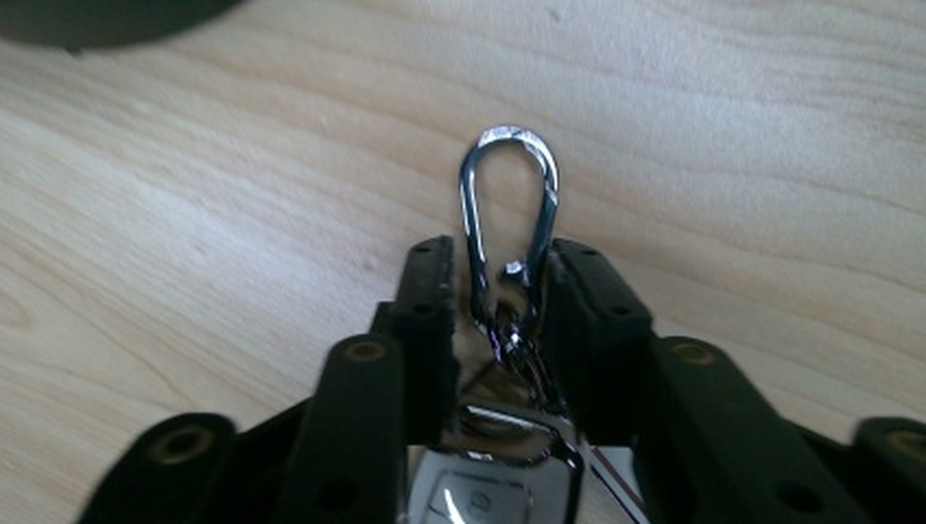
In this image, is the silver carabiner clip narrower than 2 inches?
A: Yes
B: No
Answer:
A
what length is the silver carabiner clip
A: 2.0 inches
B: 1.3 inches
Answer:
A
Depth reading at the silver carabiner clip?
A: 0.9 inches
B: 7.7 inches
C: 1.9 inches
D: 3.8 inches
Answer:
D
